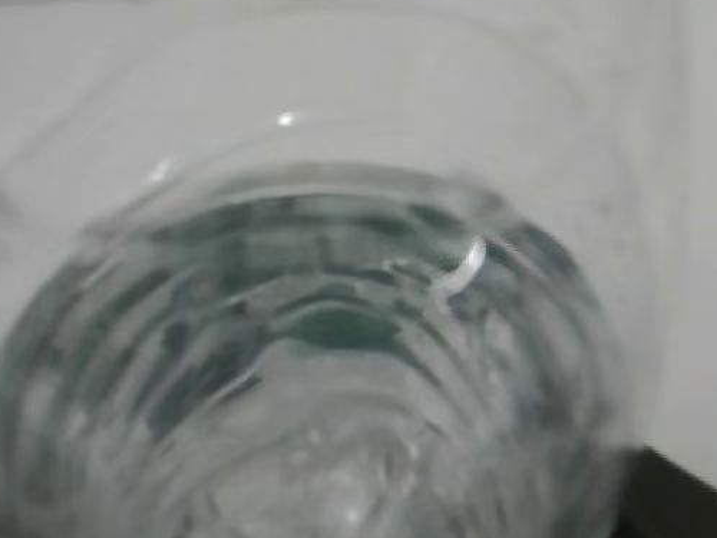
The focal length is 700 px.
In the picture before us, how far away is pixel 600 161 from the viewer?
229 millimetres

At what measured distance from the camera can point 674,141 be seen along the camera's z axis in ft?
0.761

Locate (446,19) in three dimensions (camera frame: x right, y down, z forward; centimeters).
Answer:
(4.0, -11.2, 31.4)

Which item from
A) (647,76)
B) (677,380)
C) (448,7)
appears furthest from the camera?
(448,7)

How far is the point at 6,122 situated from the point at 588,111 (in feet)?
0.766

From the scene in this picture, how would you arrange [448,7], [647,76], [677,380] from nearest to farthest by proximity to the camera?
[677,380]
[647,76]
[448,7]

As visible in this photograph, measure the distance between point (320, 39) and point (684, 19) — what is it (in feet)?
0.498

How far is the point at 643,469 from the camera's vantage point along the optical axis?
3.32 inches

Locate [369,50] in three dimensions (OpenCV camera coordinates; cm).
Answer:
(0.5, -9.6, 30.4)

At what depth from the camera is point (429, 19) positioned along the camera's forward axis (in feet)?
1.037

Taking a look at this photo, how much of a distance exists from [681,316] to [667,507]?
11.6 centimetres

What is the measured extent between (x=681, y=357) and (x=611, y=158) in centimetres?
8.1

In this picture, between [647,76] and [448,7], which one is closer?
[647,76]

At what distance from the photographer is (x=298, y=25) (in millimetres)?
327

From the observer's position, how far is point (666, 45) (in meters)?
0.275

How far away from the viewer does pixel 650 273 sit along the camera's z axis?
19.3 centimetres

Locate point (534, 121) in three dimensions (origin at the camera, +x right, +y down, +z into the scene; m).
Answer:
(0.063, -0.053, 0.252)

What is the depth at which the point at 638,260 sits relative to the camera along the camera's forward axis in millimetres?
198

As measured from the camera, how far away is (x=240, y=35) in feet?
1.069

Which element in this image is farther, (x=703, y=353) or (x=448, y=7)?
(x=448, y=7)

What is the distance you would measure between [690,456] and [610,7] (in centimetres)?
21.5

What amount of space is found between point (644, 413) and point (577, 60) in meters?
0.161
